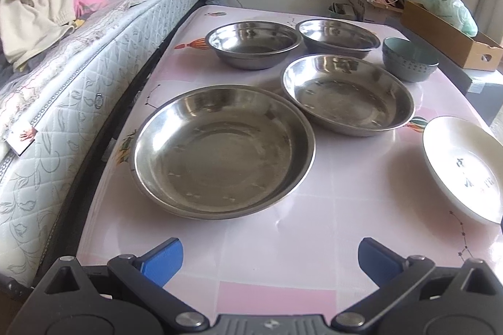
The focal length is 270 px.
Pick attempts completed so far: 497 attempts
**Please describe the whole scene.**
A gripper with blue pads faces a pale pink tabletop holding several shiny metal dishes, a small grey-green bowl and a white bowl. A quilted mattress with fabric on it runs along the left side. A cardboard box with a plastic bag sits in the upper right.

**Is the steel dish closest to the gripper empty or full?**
Empty

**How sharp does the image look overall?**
Somewhat soft and grainy

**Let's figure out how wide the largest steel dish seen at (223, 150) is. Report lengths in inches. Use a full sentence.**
The physical width of the largest steel dish seen at (223, 150) comes out to 7.7in.

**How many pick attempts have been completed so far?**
So far, 497 pick attempts have been completed.

